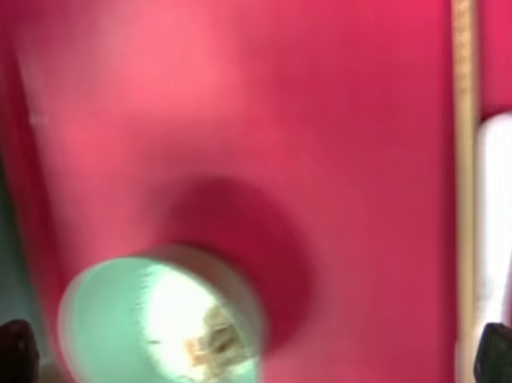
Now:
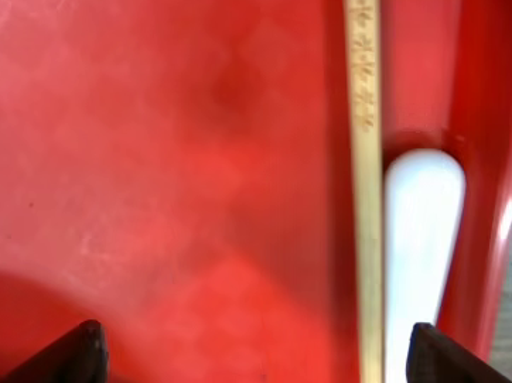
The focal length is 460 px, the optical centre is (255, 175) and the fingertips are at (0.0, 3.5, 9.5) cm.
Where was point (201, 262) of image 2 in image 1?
[353, 188]
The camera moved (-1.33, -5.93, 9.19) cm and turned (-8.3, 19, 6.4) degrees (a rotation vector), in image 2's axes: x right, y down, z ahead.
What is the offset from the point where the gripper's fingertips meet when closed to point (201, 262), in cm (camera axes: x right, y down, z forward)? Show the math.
In image 1: (353, 188)
Lens distortion: small
Without the rotation = (353, 188) rotated by (8.3, -19, -6.4) degrees = (196, 119)
Disparity in y = 119 - 262 = -143 px
Pixels from centre = 119 - 175 = -56 px
Depth = (focal length × move down - pixels from centre × move ahead) / disparity = (460 × (-5.93) - (-56) × 9.19) / (-143) = (-2727.8 - (-514.64)) / (-143) = -2213.16 / (-143) = 15.5 cm
Right of the camera = (x - centre x) × depth / focal length = (201 - 255) × 15.5 / 460 = -1.8 cm
Down from the camera = (y - centre y) × depth / focal length = (262 - 175) × 15.5 / 460 = 2.9 cm
From the fingertips = (right, down, depth) - fingertips = (-1.8, 2.9, 15.5) - (0.0, 3.5, 9.5) = (-1.8, -0.6, 6.0) cm
Between the fingers? no
